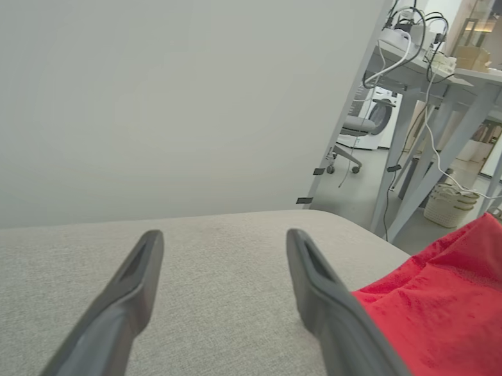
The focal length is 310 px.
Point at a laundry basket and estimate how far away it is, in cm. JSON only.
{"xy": [451, 201], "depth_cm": 163.3}
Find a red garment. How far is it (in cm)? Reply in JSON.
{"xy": [483, 335], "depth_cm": 29.0}
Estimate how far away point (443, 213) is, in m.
1.678
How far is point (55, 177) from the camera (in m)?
0.572
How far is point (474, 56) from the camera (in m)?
1.036
